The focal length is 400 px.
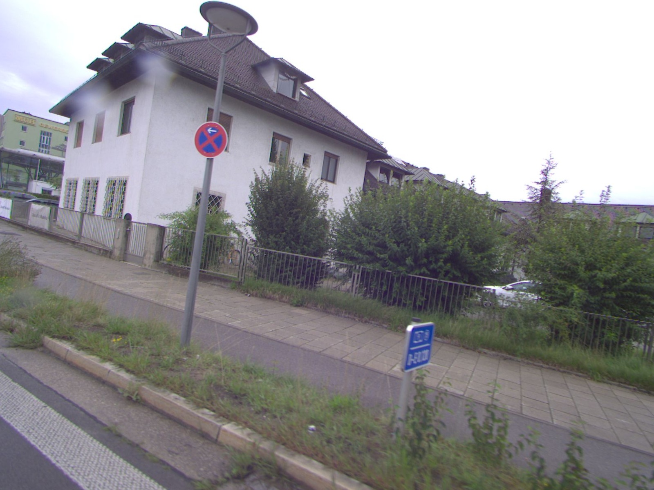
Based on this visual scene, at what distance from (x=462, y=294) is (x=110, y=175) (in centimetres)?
1511

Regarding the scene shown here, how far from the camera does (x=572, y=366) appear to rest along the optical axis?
7047 mm

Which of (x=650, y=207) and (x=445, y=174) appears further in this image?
(x=650, y=207)

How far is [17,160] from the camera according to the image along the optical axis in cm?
6197

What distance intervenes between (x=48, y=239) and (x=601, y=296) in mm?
17902

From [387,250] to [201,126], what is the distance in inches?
208

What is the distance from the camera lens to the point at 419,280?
913 centimetres

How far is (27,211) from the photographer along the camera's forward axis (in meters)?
18.5

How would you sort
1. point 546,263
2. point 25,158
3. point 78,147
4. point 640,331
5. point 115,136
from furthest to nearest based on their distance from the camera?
1. point 25,158
2. point 78,147
3. point 115,136
4. point 546,263
5. point 640,331

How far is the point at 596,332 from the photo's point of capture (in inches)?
326

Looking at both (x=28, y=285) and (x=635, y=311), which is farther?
(x=635, y=311)

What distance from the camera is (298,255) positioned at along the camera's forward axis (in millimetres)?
9637

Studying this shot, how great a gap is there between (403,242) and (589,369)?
4.32 m

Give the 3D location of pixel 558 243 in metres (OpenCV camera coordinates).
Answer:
(5.39, -0.03, 9.12)

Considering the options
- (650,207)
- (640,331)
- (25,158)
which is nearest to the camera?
(640,331)

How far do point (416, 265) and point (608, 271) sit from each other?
3.85 meters

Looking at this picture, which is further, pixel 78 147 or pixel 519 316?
pixel 78 147

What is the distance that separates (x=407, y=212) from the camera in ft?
30.8

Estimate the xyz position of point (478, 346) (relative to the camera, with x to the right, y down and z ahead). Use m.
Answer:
(2.94, 1.89, 7.63)

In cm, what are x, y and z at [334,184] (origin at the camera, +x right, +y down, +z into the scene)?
(37, -293, 2035)

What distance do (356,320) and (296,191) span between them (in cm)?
361

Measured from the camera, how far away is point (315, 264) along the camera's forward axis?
34.4ft

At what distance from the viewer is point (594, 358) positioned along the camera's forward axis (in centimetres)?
716
